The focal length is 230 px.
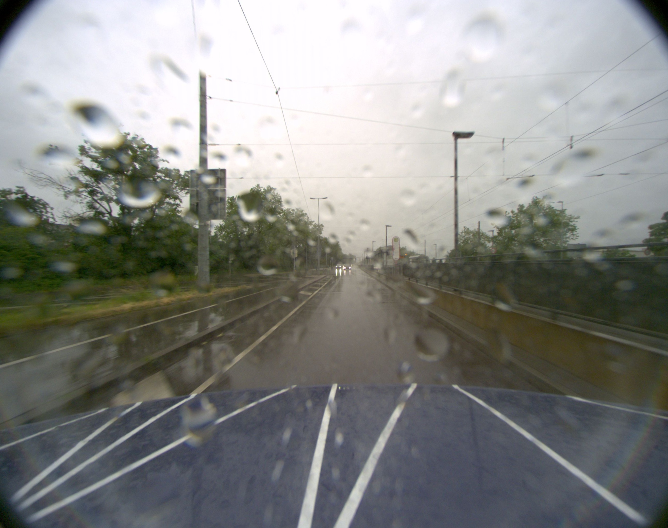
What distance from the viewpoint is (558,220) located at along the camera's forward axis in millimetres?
33625

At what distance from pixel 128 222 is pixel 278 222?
2174 cm

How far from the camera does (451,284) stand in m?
6.60

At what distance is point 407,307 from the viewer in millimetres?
8466

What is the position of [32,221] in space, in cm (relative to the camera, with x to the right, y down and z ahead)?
(-2515, -374, 1949)

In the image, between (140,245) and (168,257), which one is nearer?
(140,245)

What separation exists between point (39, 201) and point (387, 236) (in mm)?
30403

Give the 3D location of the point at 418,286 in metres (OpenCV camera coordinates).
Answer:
(3.36, 0.81, 9.50)

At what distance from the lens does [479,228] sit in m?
59.8

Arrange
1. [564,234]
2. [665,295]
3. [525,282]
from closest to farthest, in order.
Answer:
[665,295] < [525,282] < [564,234]

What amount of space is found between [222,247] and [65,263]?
2105 cm

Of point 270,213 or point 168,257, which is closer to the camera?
point 168,257

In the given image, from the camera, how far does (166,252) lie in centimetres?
2454

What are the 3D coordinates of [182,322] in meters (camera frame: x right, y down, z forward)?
(-4.21, 1.55, 6.47)

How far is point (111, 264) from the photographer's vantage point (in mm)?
18758

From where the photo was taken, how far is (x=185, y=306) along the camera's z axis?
9.45 metres

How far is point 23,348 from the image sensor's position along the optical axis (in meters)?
4.82

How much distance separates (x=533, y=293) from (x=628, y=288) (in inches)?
48.2

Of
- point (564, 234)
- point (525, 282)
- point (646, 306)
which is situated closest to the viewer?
point (646, 306)

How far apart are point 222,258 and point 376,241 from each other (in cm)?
2365

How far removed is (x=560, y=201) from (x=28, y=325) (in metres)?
47.1

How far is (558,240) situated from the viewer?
38586 millimetres

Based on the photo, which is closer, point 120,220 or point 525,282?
point 525,282
